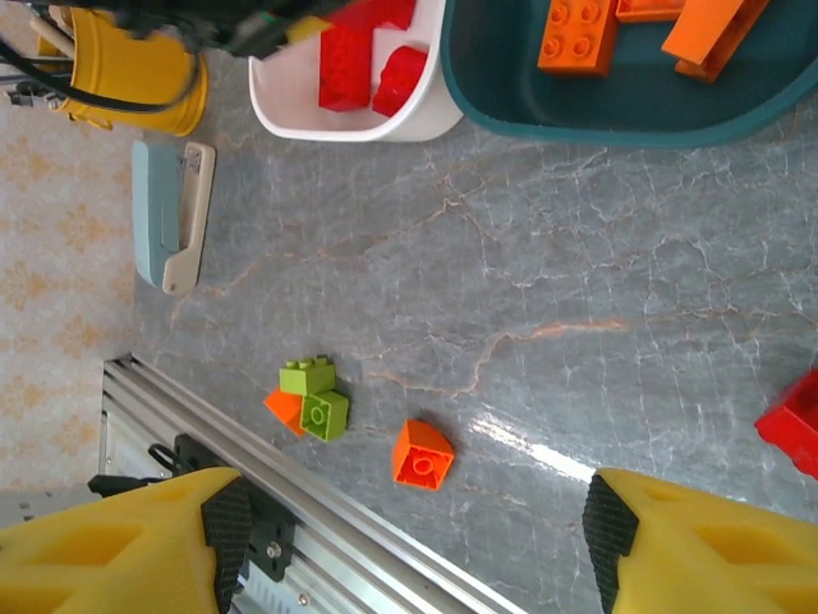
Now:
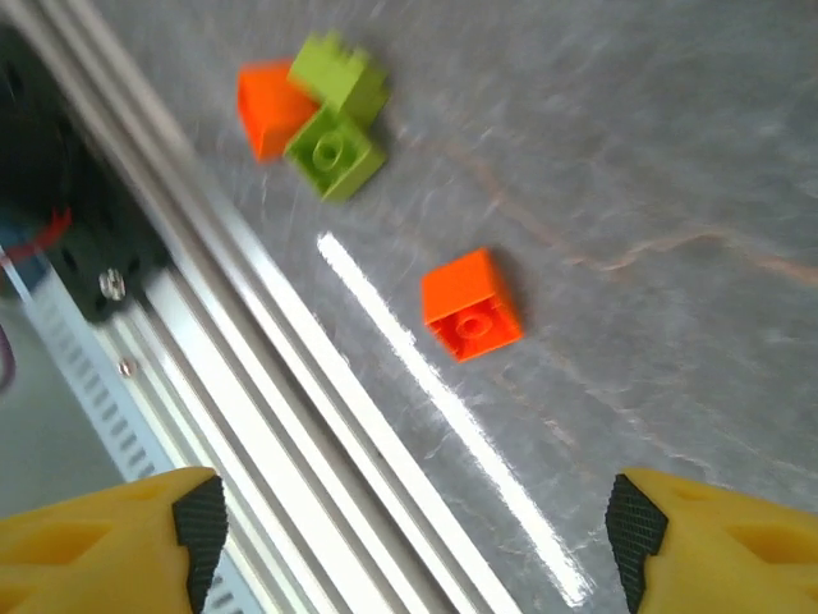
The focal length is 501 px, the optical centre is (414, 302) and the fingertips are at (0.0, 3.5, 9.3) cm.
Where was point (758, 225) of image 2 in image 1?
[517, 318]
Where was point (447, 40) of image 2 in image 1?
[341, 322]
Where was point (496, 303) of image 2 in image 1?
[419, 446]
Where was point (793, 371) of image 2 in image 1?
[591, 385]
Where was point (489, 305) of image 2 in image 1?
[417, 450]
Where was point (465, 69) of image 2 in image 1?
[355, 330]
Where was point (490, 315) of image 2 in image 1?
[424, 454]
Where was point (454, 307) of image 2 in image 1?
[401, 462]
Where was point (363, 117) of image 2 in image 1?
[326, 385]
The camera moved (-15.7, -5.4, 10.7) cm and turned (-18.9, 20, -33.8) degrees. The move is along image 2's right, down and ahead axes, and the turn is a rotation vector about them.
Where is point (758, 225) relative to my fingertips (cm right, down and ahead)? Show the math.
Match in image 1: (517, 318)
Lens distortion: small
Corrected for the turn = (517, 318) rotated by (18.9, -20, 33.8) degrees = (372, 162)
Disparity in x = 372 − 758 = -386 px
Pixels from centre = 372 − 414 = -42 px
Depth = (focal length × move right − pixels from centre × move ahead) / disparity = (501 × (-15.7) − (-42) × 10.7) / (-386) = (-7865.7 − (-449.4)) / (-386) = -7416.3 / (-386) = 19.2 cm
Right of the camera ≈ 13.4 cm
Down from the camera ≈ -3.0 cm
From the fingertips = (right, down, depth) − fingertips = (13.4, -3.0, 19.2) − (0.0, 3.5, 9.3) = (13.4, -6.5, 9.9) cm
Between the fingers? no
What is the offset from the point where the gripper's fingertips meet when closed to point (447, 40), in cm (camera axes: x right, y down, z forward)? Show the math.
Match in image 1: (341, 322)
Lens distortion: small
Corrected for the turn = (341, 322) rotated by (18.9, -20, 33.8) degrees = (199, 42)
Disparity in x = 199 − 447 = -248 px
Pixels from centre = 199 − 414 = -215 px
Depth = (focal length × move right − pixels from centre × move ahead) / disparity = (501 × (-15.7) − (-215) × 10.7) / (-248) = (-7865.7 − (-2300.5)) / (-248) = -5565.2 / (-248) = 22.4 cm
Right of the camera = (x − centre x) × depth / focal length = (447 − 414) × 22.4 / 501 = 1.5 cm
Down from the camera = (y − centre y) × depth / focal length = (40 − 302) × 22.4 / 501 = -11.7 cm
From the fingertips = (right, down, depth) − fingertips = (1.5, -11.7, 22.4) − (0.0, 3.5, 9.3) = (1.5, -15.2, 13.1) cm
Between the fingers? no
